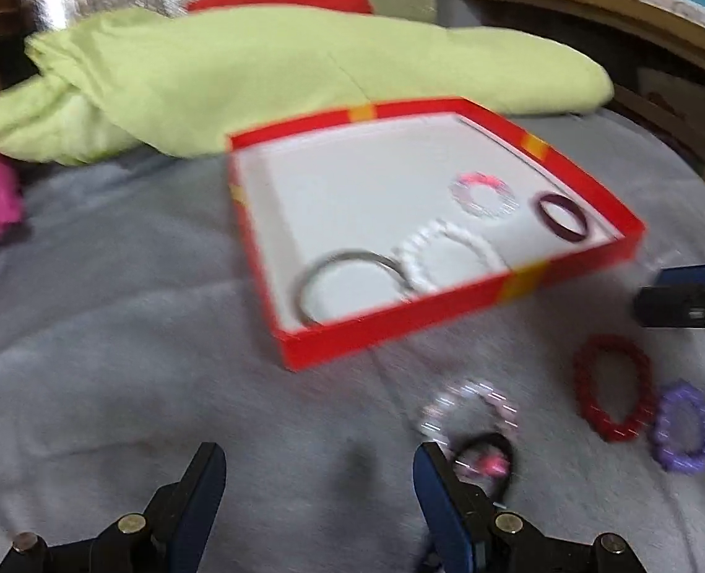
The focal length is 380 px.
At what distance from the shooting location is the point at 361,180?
30.7cm

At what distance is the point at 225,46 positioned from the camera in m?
0.33

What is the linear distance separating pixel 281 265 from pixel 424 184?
0.447ft

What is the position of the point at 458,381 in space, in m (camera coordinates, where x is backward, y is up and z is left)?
(-0.177, -0.045, -0.053)

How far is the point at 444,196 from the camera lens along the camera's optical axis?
0.933 ft

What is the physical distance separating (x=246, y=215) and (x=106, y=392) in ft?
0.48

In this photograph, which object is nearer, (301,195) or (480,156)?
(301,195)

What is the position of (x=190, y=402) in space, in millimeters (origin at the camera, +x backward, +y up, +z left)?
(-177, -58, 83)

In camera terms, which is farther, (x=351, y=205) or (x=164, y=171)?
(x=164, y=171)

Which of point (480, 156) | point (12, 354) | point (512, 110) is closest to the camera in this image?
point (12, 354)

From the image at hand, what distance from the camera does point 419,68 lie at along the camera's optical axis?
0.40 meters

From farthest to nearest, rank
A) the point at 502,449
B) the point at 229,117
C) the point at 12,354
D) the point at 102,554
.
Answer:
the point at 229,117
the point at 12,354
the point at 502,449
the point at 102,554

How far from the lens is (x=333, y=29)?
14.41 inches

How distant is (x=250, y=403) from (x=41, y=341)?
18.7 cm

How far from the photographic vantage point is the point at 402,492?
0.14 metres

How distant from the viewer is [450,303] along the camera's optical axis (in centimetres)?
19.0

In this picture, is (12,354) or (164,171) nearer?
(12,354)

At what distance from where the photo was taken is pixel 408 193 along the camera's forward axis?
0.29 meters

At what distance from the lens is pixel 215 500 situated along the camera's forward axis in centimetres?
9.0

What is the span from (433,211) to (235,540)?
0.24 m

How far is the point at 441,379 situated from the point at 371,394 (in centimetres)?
3.6

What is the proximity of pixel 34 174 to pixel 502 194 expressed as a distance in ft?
1.81

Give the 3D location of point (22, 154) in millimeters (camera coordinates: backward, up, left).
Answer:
(-310, 186, 384)
